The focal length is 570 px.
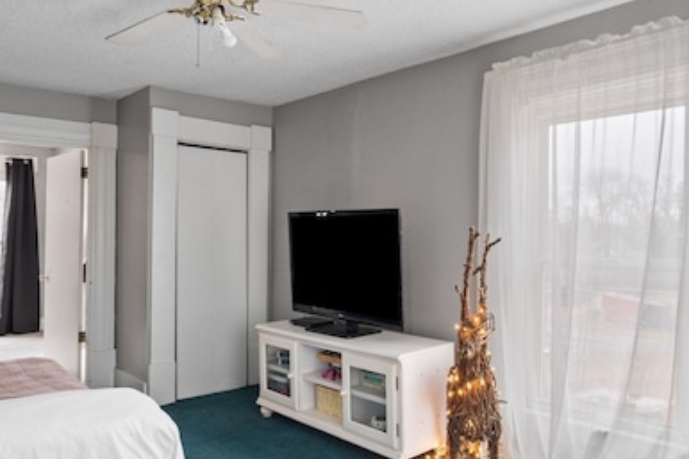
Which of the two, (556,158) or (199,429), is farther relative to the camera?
(199,429)

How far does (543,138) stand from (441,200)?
802mm

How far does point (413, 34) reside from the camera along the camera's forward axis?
322cm

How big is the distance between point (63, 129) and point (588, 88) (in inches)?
152

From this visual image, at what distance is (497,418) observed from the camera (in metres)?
2.54

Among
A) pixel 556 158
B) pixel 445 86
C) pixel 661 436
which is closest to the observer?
pixel 661 436

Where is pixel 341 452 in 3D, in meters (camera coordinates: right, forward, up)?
(-0.01, 3.37, -1.34)

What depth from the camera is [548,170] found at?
286 cm

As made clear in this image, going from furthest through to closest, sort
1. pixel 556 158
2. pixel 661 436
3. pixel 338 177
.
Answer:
pixel 338 177, pixel 556 158, pixel 661 436

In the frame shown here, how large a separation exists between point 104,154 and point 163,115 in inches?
28.8

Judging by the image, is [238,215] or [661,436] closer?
[661,436]

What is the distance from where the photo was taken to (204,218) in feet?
15.6

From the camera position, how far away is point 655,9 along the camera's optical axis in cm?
253

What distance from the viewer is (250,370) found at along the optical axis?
196 inches

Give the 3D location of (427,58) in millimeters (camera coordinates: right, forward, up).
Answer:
(527, 3600, 1055)

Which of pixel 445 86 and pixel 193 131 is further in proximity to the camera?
pixel 193 131

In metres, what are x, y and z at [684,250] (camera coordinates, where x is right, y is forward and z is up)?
(1.45, 2.28, -0.09)

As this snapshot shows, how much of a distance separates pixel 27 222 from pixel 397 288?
589 cm

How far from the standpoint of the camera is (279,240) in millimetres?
5015

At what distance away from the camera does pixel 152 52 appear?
369 cm

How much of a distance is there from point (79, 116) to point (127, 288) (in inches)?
54.0

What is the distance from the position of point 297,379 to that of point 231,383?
4.15ft

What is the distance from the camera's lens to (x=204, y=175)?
15.7 feet
